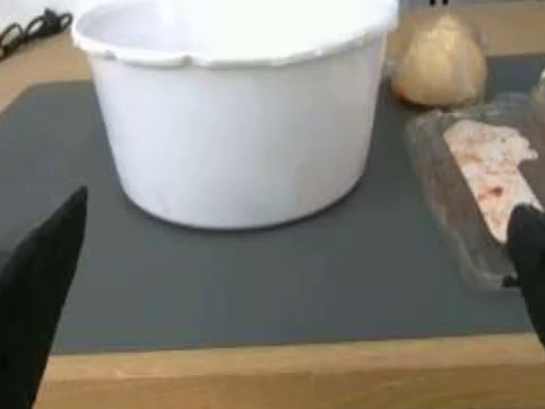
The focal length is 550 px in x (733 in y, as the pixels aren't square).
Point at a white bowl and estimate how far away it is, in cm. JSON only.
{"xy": [236, 81], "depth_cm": 29.8}
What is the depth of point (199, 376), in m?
0.26
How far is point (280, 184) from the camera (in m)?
0.34
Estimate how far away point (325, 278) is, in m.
0.31
